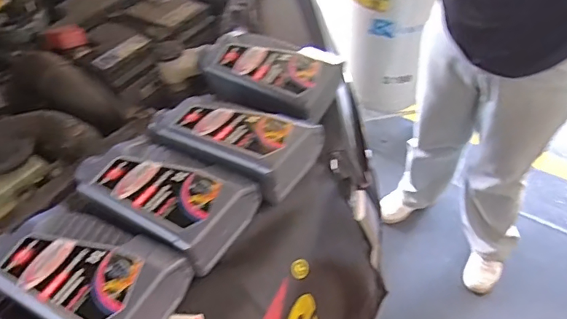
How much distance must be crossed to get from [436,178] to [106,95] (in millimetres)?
1207

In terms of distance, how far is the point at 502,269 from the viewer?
1553 mm

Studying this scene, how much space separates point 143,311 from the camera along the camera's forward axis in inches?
18.09

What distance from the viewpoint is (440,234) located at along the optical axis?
5.593 ft

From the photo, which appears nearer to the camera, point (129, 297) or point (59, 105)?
point (129, 297)

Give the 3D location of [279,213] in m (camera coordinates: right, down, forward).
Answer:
(-0.005, 0.066, 0.587)

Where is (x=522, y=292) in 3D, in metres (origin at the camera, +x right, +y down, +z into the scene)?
(0.762, 0.423, 1.513)

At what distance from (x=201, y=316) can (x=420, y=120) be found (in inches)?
41.63

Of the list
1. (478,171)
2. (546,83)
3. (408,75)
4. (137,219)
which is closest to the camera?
(137,219)

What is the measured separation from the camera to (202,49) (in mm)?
759

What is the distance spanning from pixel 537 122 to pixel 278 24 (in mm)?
659

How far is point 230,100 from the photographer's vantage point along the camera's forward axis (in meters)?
0.699

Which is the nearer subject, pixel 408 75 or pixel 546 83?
pixel 546 83

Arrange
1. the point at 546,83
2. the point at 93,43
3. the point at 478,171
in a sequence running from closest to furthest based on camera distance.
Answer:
the point at 93,43
the point at 546,83
the point at 478,171

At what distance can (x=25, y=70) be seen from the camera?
0.774 m

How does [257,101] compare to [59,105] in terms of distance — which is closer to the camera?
[257,101]

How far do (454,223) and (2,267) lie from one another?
1480mm

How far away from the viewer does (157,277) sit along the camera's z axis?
0.466 meters

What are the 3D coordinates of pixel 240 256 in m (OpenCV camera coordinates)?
(-0.050, 0.111, 0.545)

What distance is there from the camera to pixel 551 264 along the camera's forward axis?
1.526 meters

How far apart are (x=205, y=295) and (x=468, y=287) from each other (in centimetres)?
129.6

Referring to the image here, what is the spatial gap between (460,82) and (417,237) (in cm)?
76.3

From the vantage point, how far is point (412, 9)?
5.648ft
